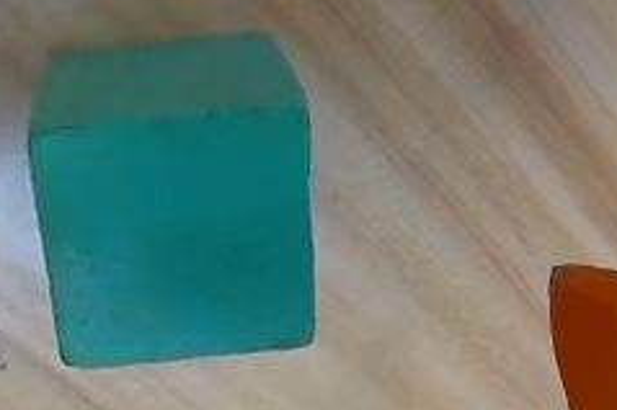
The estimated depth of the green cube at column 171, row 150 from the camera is 0.145 m.
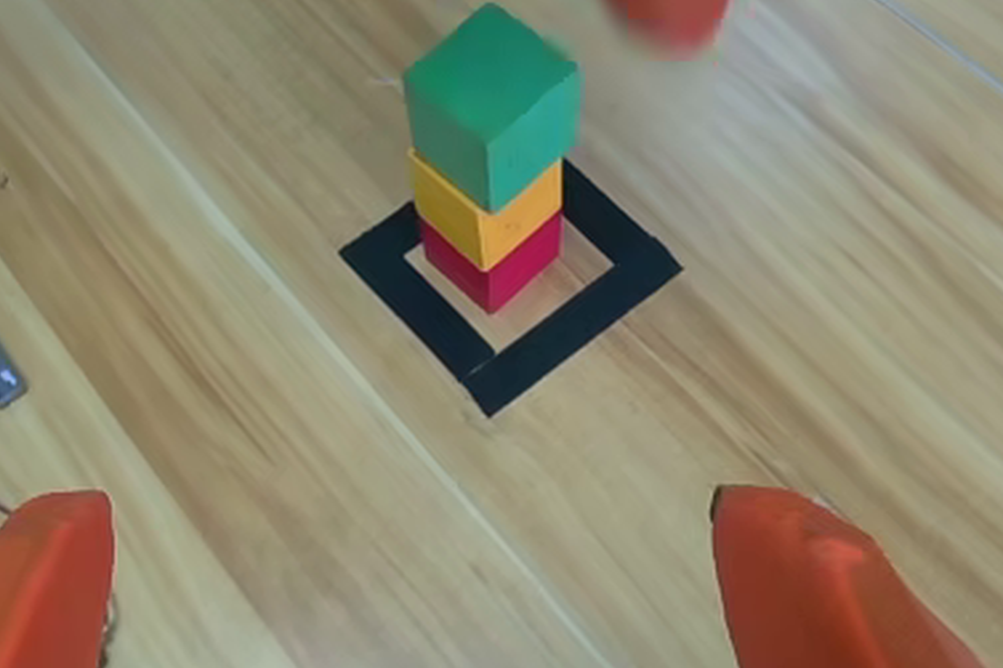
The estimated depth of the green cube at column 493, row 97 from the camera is 0.325 m.
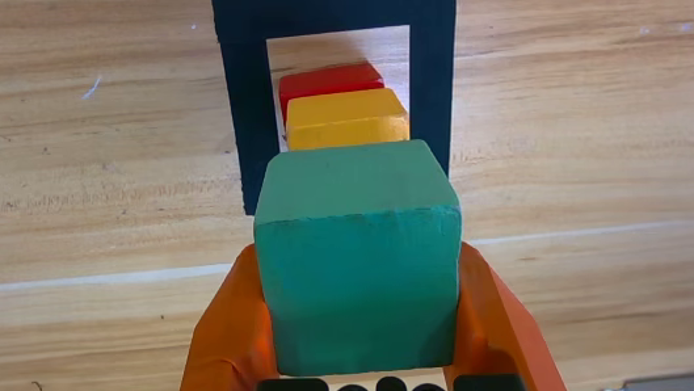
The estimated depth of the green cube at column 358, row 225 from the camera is 0.097 m.
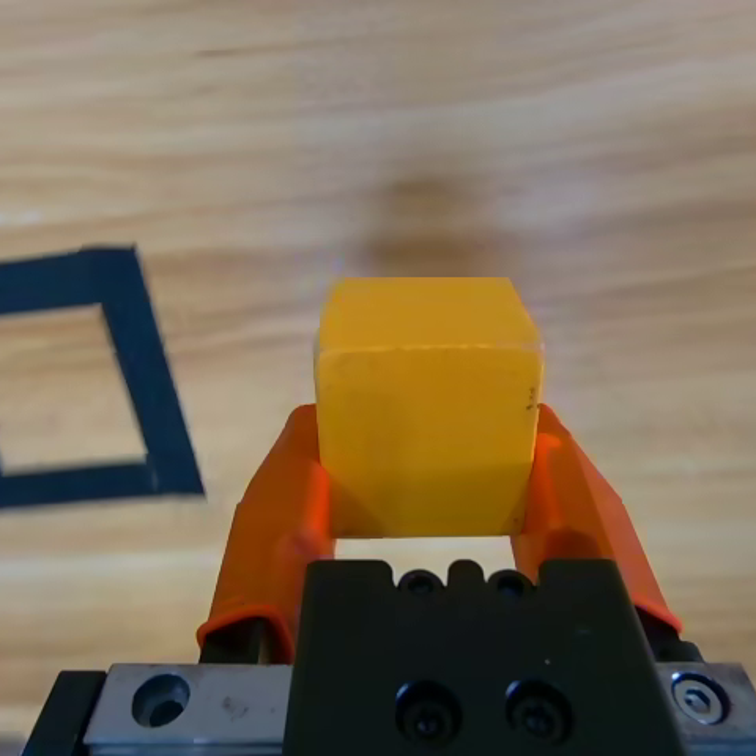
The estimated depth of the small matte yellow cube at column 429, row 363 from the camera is 0.106 m.
